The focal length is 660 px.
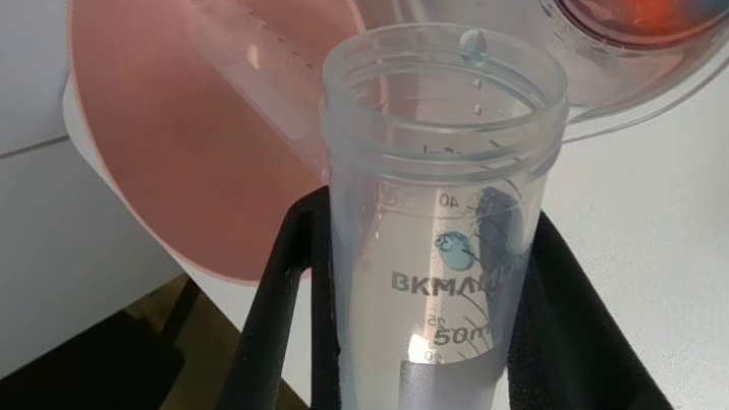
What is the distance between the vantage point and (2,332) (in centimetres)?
59.2

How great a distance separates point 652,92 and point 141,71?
0.680 feet

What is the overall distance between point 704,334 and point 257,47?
0.690 ft

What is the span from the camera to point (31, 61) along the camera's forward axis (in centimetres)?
36.8

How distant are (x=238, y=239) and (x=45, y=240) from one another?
0.319m

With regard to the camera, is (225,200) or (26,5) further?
(26,5)

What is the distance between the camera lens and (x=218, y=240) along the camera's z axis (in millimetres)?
278

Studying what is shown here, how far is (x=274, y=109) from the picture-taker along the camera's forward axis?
26.6 cm

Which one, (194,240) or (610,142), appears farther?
(194,240)

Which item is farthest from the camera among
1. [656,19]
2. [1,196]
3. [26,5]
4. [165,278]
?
[165,278]

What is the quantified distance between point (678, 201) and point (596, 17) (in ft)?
0.239

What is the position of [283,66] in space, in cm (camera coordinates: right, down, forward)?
(-3.3, -5.6, 26.9)

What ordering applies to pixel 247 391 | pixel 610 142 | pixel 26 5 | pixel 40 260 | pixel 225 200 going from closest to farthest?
pixel 247 391
pixel 610 142
pixel 225 200
pixel 26 5
pixel 40 260

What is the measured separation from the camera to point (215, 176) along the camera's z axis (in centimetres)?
30.0

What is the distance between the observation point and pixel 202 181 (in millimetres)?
297

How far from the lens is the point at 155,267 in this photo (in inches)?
30.96

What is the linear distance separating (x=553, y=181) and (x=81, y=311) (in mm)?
602

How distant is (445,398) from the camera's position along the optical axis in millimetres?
106

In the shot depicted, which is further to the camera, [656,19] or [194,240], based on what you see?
[194,240]

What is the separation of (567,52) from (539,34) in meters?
0.013

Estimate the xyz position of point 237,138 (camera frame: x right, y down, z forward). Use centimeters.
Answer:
(-5.9, -3.1, 30.9)

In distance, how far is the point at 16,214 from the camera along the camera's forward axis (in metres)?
0.462

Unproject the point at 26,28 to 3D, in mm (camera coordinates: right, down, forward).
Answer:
(-178, -93, 348)
